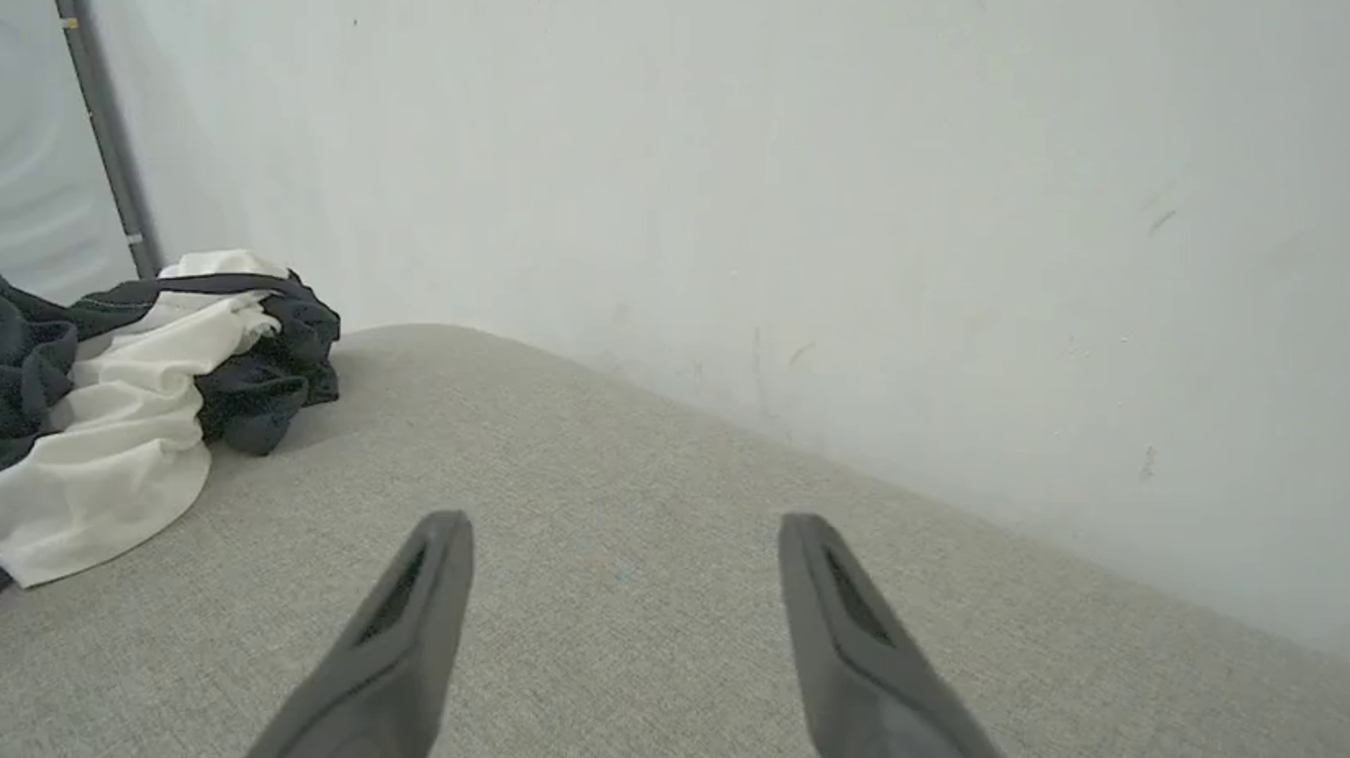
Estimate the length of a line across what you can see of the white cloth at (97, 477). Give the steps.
Physical size ≈ 16.7 cm
Endpoints: (20, 582), (232, 295)
Size in pixels = √((232 − 20)² + (582 − 295)²) = 357 px
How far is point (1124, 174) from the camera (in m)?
0.380
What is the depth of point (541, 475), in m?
0.387
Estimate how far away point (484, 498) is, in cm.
36.7
